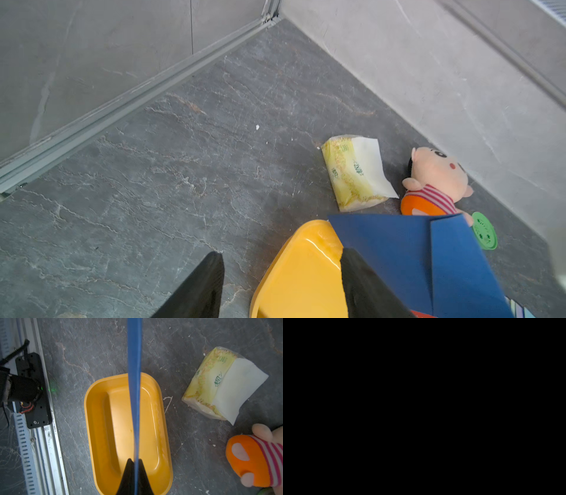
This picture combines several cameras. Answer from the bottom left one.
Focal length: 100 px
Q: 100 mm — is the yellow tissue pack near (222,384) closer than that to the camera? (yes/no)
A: No.
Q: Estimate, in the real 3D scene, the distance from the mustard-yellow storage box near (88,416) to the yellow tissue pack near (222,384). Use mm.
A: 286 mm.
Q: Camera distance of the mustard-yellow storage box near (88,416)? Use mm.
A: 211 mm.
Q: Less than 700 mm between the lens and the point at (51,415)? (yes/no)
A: Yes.
